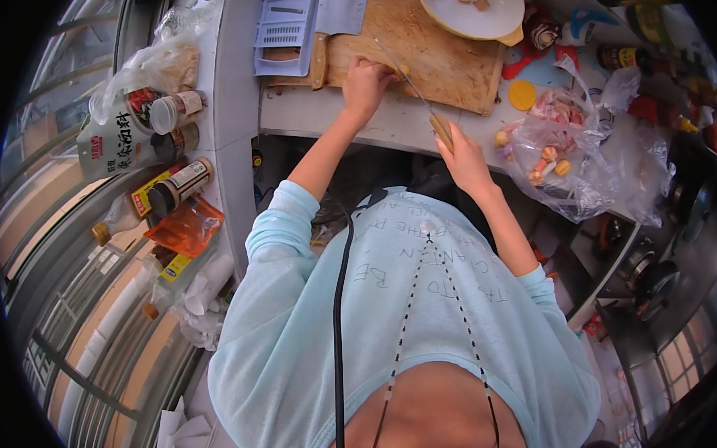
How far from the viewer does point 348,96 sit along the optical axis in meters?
0.364

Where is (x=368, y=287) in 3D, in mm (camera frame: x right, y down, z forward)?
(9, 60, 227)

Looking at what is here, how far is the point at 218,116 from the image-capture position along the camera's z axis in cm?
35.9

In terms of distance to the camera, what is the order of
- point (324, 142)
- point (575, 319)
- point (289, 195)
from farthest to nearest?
1. point (575, 319)
2. point (324, 142)
3. point (289, 195)

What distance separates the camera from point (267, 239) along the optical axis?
0.883 feet

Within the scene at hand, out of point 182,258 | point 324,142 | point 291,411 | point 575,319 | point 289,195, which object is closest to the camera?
point 291,411

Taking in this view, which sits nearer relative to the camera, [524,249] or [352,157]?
[524,249]

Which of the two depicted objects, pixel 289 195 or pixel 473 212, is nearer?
pixel 289 195

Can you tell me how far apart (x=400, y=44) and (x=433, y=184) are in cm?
27.4

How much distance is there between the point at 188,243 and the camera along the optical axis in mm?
413

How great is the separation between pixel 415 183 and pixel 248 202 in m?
0.378

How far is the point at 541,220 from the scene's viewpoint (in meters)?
1.090

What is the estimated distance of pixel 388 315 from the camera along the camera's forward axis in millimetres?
204

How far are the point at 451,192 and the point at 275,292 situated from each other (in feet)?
1.177

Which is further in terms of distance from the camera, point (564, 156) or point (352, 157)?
point (352, 157)

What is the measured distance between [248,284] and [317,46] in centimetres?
41.0

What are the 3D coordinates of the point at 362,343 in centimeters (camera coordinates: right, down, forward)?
(0.2, 9.6, 18.2)

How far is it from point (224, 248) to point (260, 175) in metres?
0.398

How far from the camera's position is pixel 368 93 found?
350 mm

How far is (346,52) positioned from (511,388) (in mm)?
537

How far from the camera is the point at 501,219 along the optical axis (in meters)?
0.320

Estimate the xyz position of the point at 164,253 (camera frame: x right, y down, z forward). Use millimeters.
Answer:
(-384, 57, 371)

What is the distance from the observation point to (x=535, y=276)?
0.296 metres
